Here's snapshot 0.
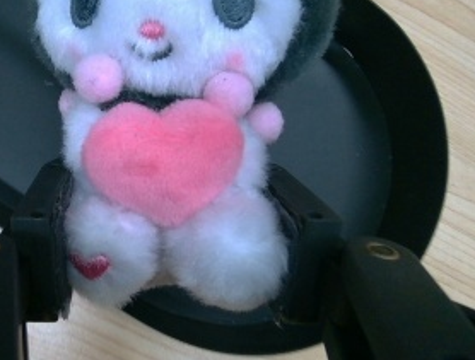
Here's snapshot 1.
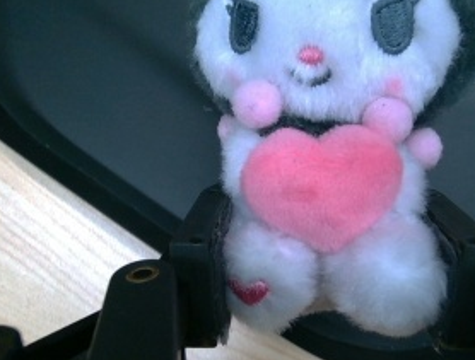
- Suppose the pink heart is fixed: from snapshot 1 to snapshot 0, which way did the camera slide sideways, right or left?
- right
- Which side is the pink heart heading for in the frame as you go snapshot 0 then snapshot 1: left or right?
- right
